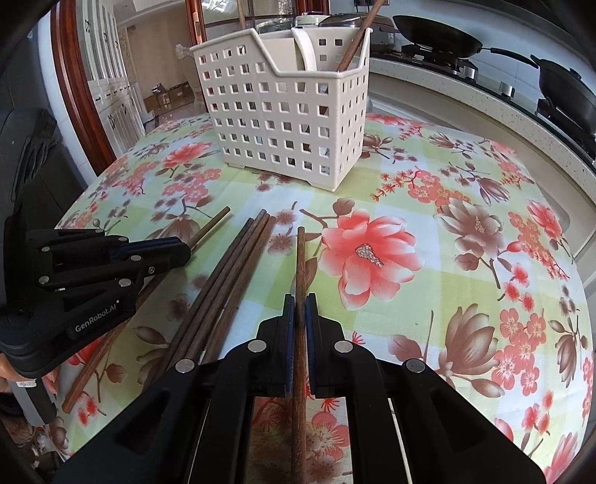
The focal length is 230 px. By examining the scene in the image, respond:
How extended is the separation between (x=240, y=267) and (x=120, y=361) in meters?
0.121

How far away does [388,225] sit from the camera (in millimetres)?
176

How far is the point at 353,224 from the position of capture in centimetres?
17.9

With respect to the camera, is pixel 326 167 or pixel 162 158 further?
pixel 162 158

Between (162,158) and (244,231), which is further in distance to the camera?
(162,158)

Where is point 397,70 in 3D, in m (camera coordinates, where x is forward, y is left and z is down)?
(0.377, -0.224, -0.402)

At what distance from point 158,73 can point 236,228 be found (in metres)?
6.064

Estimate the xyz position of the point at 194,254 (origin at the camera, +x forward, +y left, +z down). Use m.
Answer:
(0.171, 0.085, 0.006)

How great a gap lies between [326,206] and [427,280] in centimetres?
10.3

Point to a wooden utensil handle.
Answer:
(354, 45)

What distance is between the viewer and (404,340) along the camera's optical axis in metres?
0.118

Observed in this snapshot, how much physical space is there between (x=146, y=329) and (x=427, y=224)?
0.236m

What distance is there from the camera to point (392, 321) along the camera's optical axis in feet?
0.418

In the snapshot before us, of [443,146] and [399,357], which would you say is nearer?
[399,357]

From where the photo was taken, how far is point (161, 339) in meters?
0.127

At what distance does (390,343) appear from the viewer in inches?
4.68

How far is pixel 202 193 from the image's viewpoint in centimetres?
22.2

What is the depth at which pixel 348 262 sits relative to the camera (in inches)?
6.18
